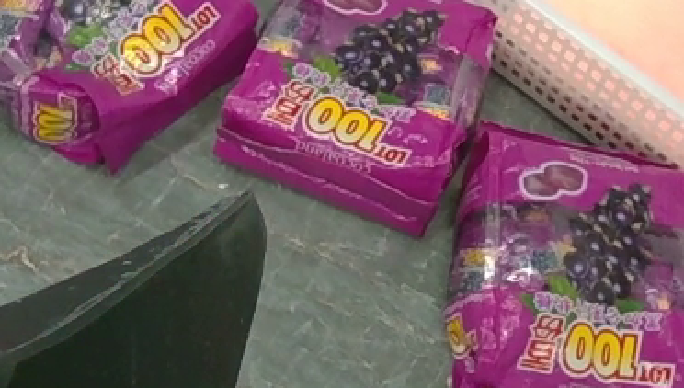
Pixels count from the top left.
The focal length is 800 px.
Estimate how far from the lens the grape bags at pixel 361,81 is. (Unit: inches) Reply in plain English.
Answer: Its depth is about 18.1 inches.
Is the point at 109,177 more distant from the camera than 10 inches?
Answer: yes
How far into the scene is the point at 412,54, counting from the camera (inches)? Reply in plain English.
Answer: That's 18.6 inches.
